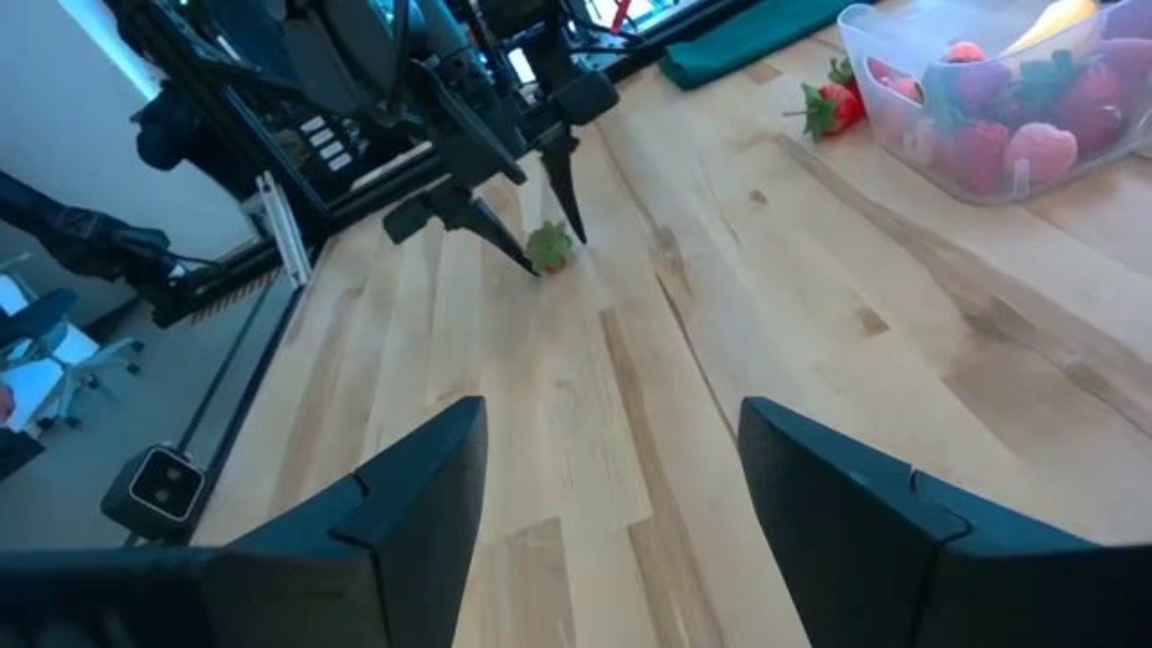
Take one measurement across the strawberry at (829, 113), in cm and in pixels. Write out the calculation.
Actual size ≈ 4.0 cm
Endpoints: (803, 88), (845, 128)
Apparent size = √((845 − 803)² + (128 − 88)²) = 58 px
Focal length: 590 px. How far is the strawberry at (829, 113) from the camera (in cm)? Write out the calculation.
Depth = focal length × actual size / apparent size = 590 × 4.0 / 58 = 40.7 cm
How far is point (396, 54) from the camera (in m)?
0.31
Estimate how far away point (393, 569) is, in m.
0.06
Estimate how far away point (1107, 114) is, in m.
0.26
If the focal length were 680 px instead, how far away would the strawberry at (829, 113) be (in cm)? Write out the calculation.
Depth = focal length × actual size / apparent size = 680 × 4.0 / 58 = 46.9 cm
